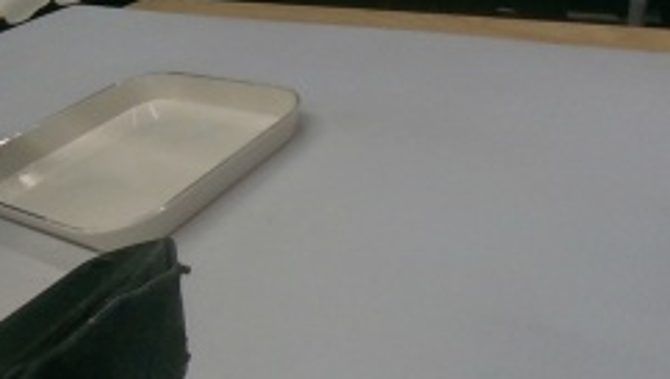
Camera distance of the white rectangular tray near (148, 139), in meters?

0.386 meters.

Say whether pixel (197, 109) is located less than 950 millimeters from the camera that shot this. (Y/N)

Y.

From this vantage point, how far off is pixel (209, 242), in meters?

0.286 meters.

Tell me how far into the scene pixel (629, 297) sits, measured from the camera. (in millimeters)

208 millimeters.

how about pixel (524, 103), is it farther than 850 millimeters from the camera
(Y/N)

N.

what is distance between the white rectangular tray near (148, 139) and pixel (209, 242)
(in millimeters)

126 millimeters.

